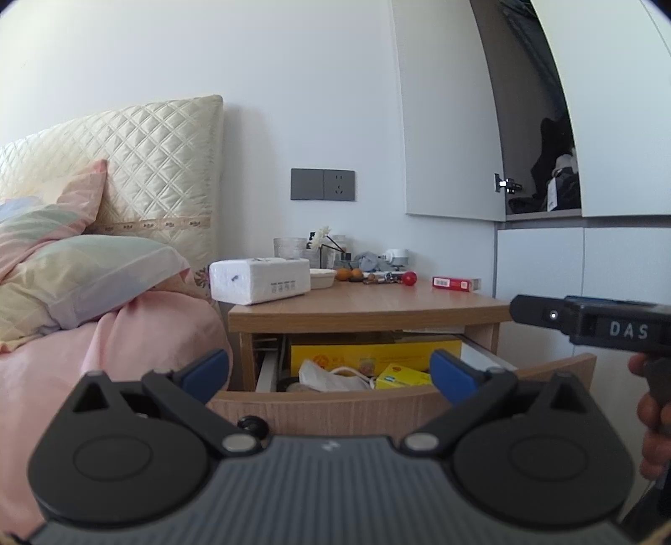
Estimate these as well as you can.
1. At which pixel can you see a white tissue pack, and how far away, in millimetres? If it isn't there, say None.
260,280, 402 mm
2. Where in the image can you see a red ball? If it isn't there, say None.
410,277
